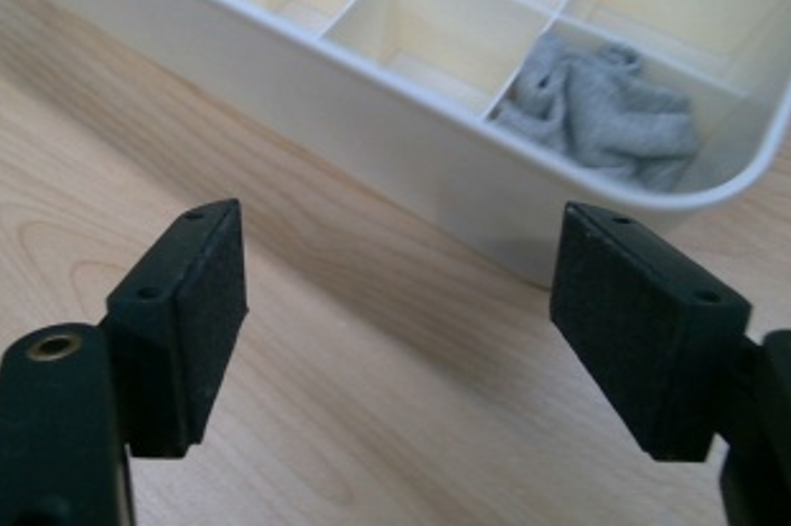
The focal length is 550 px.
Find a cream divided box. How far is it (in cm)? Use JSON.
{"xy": [354, 24], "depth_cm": 18.9}
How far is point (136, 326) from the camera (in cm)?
7.1
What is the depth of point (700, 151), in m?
0.162
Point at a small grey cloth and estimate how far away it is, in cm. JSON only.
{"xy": [583, 105], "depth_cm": 16.3}
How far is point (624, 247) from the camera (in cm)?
8.4
